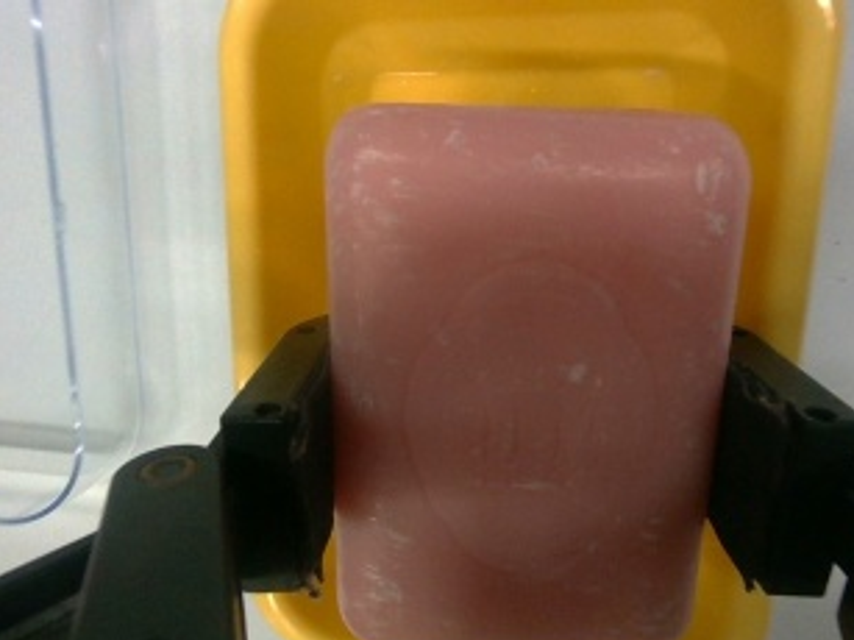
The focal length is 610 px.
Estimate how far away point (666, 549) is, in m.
0.081
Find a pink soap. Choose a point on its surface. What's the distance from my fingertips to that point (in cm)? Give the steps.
Where the fingertips would meet: at (500, 368), depth ≈ 11.2 cm
Pink soap: at (532, 377), depth ≈ 7.6 cm
Ahead = object depth − fingertip depth = 7.6 − 11.2 = -3.6 cm
Right of the fingertips ≈ 0.1 cm
Down from the fingertips ≈ -0.1 cm
Straight-line distance = √(ahead² + right² + down²) = √((-3.6)² + 0.1² + (-0.1)²) = 3.6 cm
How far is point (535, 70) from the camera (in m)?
0.113
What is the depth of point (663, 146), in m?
0.071
